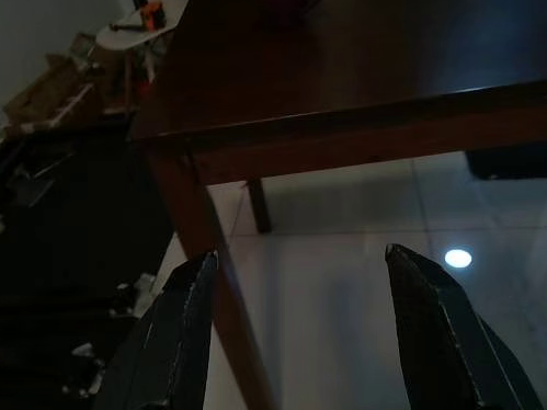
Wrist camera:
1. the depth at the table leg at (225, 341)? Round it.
roughly 59 centimetres
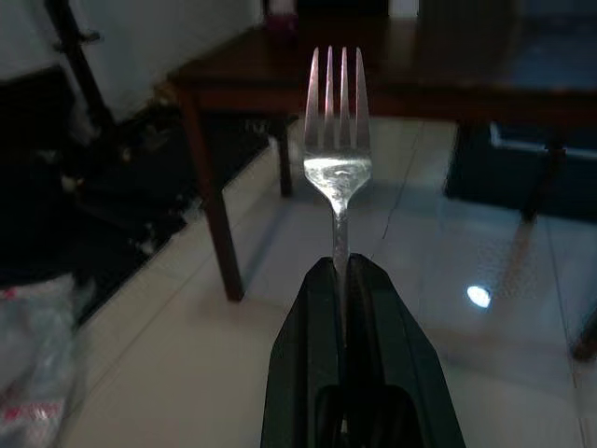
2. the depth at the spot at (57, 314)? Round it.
roughly 101 centimetres
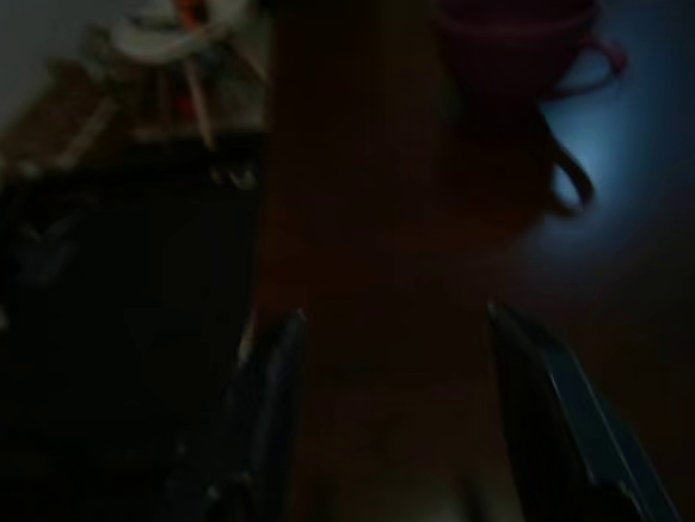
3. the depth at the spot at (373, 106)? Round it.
roughly 31 centimetres
